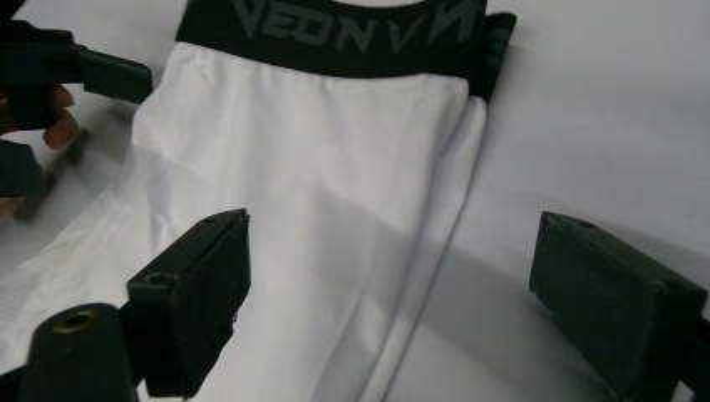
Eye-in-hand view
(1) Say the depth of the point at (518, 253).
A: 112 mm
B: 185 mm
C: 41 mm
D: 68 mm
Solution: A
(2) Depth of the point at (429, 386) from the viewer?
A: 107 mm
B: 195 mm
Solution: A
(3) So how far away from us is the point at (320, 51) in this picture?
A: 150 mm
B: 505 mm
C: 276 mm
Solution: A
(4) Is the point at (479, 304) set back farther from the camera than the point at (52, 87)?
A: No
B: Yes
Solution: A
